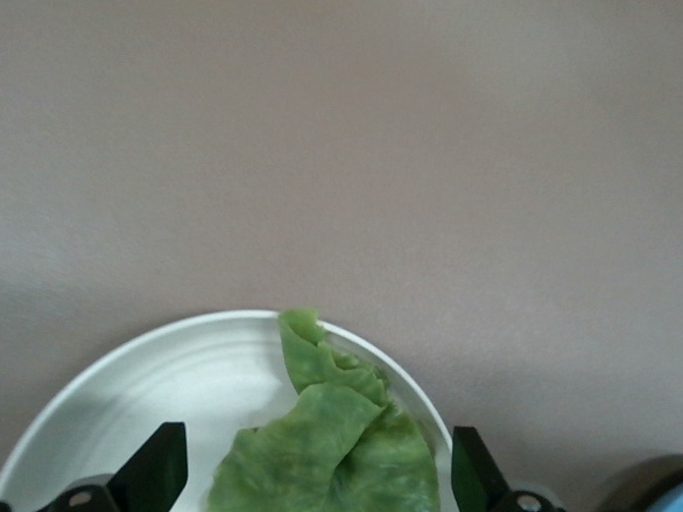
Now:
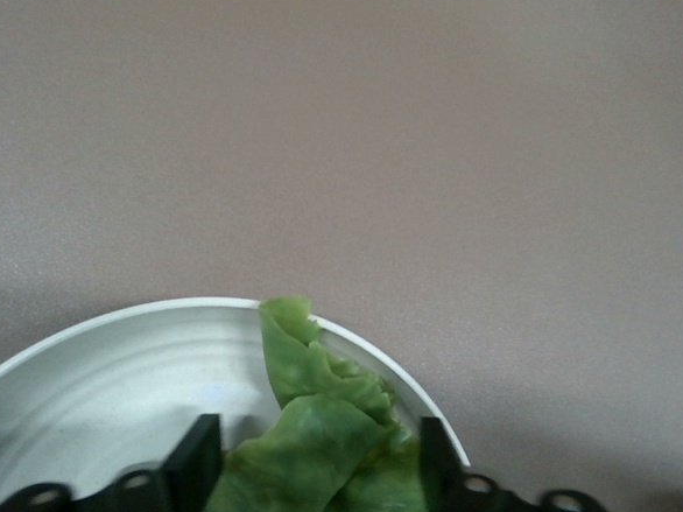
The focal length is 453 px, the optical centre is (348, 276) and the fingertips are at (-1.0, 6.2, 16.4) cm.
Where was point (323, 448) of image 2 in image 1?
[331, 423]
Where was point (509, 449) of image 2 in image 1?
[486, 420]
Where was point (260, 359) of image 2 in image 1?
[280, 356]
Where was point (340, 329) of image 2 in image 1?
[342, 331]
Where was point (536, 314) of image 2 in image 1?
[507, 308]
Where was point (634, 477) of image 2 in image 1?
[593, 440]
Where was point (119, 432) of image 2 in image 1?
[173, 416]
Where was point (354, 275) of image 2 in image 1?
[354, 283]
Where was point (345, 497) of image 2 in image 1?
[351, 460]
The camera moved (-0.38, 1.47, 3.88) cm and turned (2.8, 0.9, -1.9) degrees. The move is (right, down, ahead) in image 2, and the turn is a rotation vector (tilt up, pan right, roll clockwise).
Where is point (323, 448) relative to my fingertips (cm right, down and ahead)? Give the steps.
Same point in image 1: (331, 423)
Lens distortion: small
Without the rotation = (331, 423) rotated by (-2.8, -0.9, 1.9) degrees = (318, 447)
Disparity in x = 318 - 323 = -5 px, too small to triangulate
Estimated depth ≈ 14.8 cm
Right of the camera = (x - centre x) * depth / focal length = (323 - 348) * 14.8 / 453 = -0.8 cm
Down from the camera = (y - centre y) * depth / focal length = (448 - 276) * 14.8 / 453 = 5.6 cm
Offset = (right, down, depth) - fingertips = (-0.8, 5.6, 14.8) - (-1.0, 6.2, 16.4) = (0.2, -0.6, -1.6) cm
Between the fingers? yes
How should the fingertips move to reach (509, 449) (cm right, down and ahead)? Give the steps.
Same point in image 1: (486, 420)
Lens distortion: small
Without the rotation = (486, 420) rotated by (-2.8, -0.9, 1.9) degrees = (475, 449)
Disparity in x = 475 - 509 = -34 px
Pixels from centre = 475 - 348 = 127 px
Depth = (focal length * move right - pixels from centre * move ahead) / disparity = (453 * (-0.38) - 127 * 3.88) / (-34) = (-172.14 - 492.76) / (-34) = -664.9 / (-34) = 19.6 cm
Right of the camera = (x - centre x) * depth / focal length = (509 - 348) * 19.6 / 453 = 7.0 cm
Down from the camera = (y - centre y) * depth / focal length = (449 - 276) * 19.6 / 453 = 7.5 cm
Offset = (right, down, depth) - fingertips = (7.0, 7.5, 19.6) - (-1.0, 6.2, 16.4) = (8.0, 1.3, 3.2) cm
Between the fingers? no
